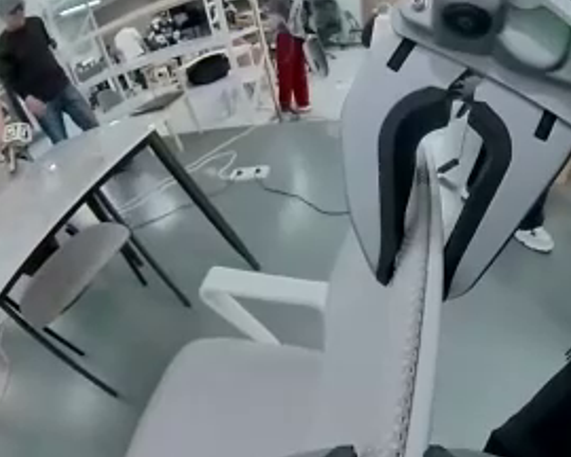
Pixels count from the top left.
* **the surface at (544,337) distance from lens:** 81.8 centimetres.
* **the surface at (400,252) camera distance:** 14.5 centimetres.
* **closer to viewer the surface at (356,142) vs the surface at (176,176):** The surface at (356,142).
* **3D distance between the surface at (544,337) and the surface at (176,176):** 137.1 centimetres.
* **the surface at (343,37) observed depth:** 638.0 centimetres.
